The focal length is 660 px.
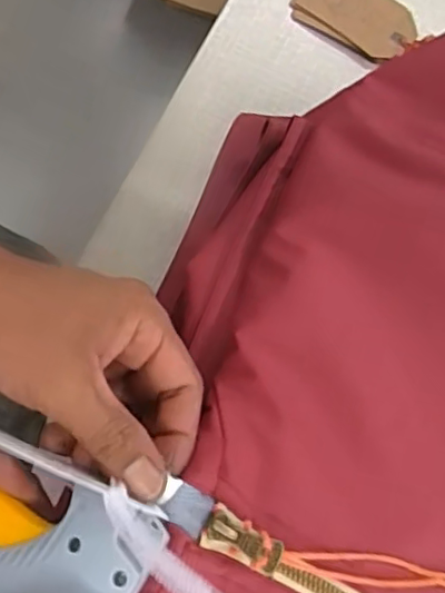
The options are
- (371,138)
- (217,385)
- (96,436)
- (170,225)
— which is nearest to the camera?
(96,436)

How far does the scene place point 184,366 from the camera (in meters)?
0.291

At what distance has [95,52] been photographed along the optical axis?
1.642 meters

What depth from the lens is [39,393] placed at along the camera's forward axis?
25.0 cm

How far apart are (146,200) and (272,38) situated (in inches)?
7.25

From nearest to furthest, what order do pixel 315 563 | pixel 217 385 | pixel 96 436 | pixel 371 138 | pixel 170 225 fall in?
pixel 96 436, pixel 315 563, pixel 217 385, pixel 371 138, pixel 170 225

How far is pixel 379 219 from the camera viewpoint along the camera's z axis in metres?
0.343

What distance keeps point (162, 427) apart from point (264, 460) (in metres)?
0.046

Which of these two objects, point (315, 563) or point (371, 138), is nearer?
point (315, 563)

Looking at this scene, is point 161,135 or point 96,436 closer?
point 96,436

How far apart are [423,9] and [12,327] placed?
496mm

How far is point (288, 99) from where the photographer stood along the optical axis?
53.6 cm

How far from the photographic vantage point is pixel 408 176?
0.352 metres

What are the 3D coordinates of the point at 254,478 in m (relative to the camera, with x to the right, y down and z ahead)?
(0.013, 0.076, 0.290)

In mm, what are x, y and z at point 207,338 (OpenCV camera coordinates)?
(-8, 21, 342)

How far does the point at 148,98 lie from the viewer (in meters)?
1.566

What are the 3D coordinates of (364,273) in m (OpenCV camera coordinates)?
(0.070, -0.013, 0.336)

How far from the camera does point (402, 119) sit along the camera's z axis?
1.194 ft

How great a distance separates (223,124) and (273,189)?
7.07 inches

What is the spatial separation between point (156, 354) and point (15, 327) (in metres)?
0.064

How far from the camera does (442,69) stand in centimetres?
37.4

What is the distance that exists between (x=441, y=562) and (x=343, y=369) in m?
0.091
